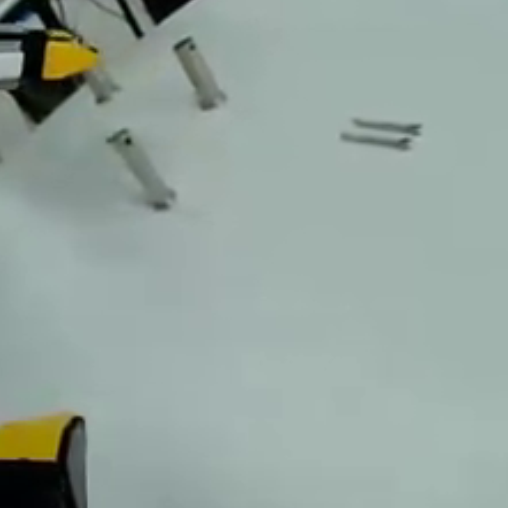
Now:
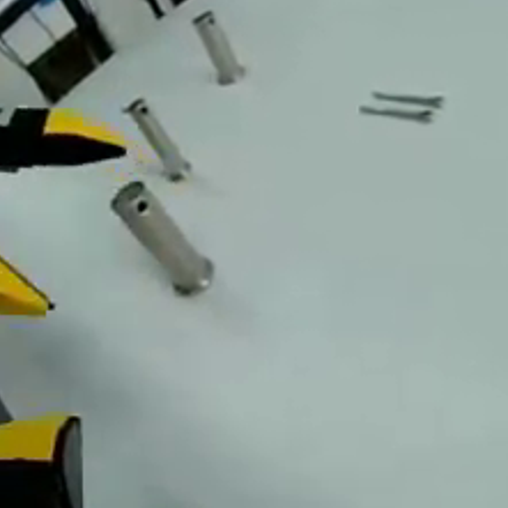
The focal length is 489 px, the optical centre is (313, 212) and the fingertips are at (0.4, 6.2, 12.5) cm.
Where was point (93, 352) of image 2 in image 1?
[81, 372]
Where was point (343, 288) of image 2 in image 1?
[326, 313]
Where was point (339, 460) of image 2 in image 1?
[325, 475]
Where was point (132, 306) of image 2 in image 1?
[119, 328]
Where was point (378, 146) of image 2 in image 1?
[359, 172]
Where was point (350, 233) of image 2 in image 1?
[332, 260]
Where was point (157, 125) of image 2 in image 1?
[140, 154]
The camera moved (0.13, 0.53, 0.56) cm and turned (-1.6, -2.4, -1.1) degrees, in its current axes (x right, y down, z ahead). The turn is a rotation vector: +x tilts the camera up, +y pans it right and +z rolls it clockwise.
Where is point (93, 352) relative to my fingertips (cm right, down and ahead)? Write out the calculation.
In image 1: (81, 372)
Lens distortion: too large to triangulate
Estimated depth ≈ 24.2 cm
Right of the camera ≈ -12.2 cm
Down from the camera ≈ 7.8 cm
Offset = (right, down, depth) − fingertips = (-12.2, 7.8, 24.2) − (0.4, 6.2, 12.5) = (-12.6, 1.6, 11.7) cm
Would the fingertips close on that exact spot? no
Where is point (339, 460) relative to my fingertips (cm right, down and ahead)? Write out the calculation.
In image 1: (325, 475)
Lens distortion: too large to triangulate
Estimated depth ≈ 16.0 cm
Right of the camera ≈ 0.9 cm
Down from the camera ≈ 9.0 cm
Offset = (right, down, depth) − fingertips = (0.9, 9.0, 16.0) − (0.4, 6.2, 12.5) = (0.5, 2.8, 3.5) cm
Would the fingertips close on that exact spot? no
